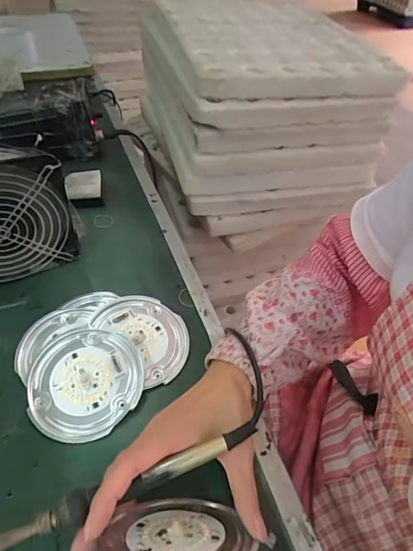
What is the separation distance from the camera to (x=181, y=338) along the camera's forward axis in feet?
1.338

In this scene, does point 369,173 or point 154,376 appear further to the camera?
point 369,173

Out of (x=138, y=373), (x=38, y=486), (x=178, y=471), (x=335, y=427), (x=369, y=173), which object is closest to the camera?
(x=178, y=471)

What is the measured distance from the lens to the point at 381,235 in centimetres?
35.1

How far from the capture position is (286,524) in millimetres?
295

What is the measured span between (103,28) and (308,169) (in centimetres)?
140.6

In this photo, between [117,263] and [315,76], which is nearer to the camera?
[117,263]

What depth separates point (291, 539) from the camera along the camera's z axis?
0.947ft

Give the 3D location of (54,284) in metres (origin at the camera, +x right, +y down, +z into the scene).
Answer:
(-0.185, 0.011, 0.471)

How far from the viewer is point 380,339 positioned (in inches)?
12.05

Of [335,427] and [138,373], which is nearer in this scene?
[138,373]

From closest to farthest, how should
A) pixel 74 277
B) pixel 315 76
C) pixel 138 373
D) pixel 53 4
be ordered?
pixel 138 373, pixel 74 277, pixel 315 76, pixel 53 4

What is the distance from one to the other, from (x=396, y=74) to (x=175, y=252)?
1.698 feet

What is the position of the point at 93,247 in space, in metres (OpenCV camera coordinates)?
(-0.152, -0.037, 0.522)

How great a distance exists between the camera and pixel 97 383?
363 mm

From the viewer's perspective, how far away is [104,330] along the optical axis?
398mm

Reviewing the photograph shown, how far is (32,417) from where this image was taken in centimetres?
35.0

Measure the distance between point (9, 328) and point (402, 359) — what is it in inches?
15.21

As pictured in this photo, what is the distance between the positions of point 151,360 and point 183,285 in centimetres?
11.5

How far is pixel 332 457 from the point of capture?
405 millimetres

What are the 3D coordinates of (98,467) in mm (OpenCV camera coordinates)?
(-93, 165, 328)

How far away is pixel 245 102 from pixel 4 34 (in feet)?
2.274

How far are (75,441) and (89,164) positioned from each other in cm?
49.4
